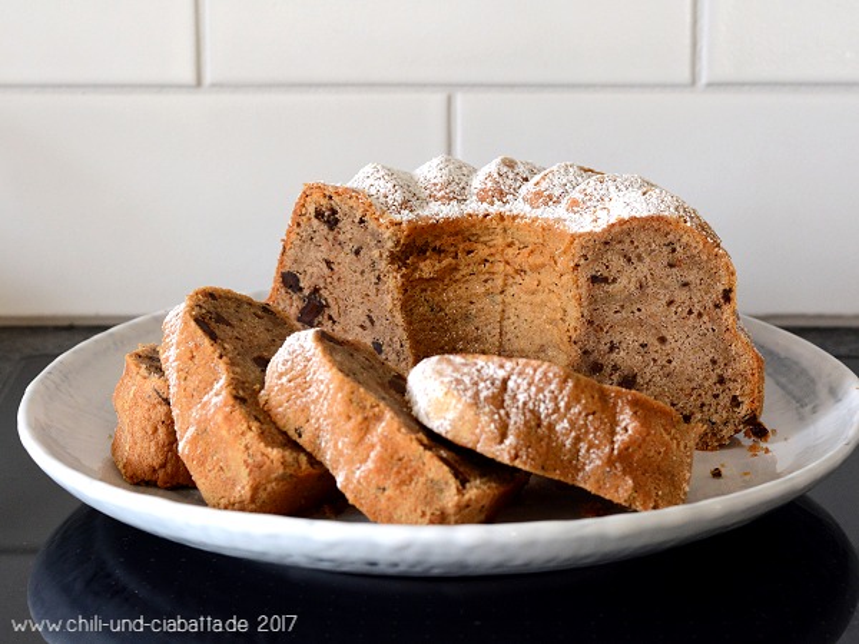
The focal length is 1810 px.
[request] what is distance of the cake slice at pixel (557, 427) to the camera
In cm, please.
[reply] Roughly 63.9cm
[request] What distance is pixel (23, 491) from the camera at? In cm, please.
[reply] Roughly 72.1cm
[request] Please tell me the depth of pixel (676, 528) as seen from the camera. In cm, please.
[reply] Roughly 60.6cm
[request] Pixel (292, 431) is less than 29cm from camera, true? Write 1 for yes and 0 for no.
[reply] 0
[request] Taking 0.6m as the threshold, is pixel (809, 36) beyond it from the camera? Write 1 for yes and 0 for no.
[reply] 1
